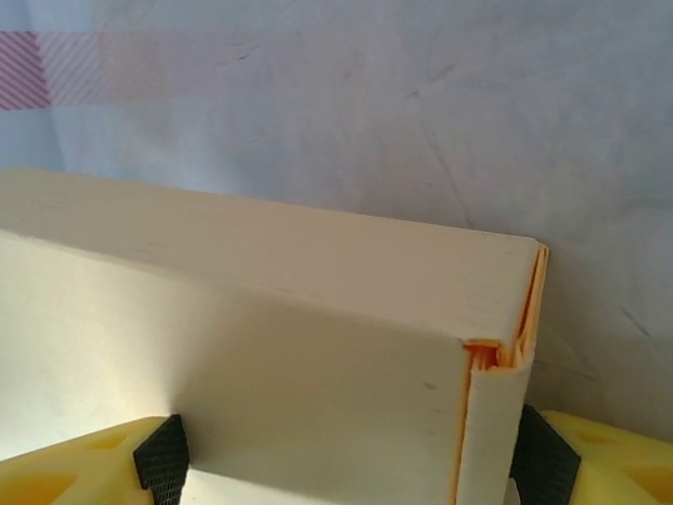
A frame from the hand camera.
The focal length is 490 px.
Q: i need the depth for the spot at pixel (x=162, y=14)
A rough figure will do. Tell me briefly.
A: About 213 millimeters.
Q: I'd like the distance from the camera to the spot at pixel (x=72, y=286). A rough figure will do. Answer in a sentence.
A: Its depth is about 89 millimeters.
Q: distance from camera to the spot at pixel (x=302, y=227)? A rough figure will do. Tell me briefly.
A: Approximately 96 millimeters.
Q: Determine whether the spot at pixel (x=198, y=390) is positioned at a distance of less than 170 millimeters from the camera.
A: yes
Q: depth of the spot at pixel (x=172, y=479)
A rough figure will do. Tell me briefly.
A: Somewhere near 88 millimeters.
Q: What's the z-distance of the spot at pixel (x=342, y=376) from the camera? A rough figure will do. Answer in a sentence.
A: That's 72 millimeters.
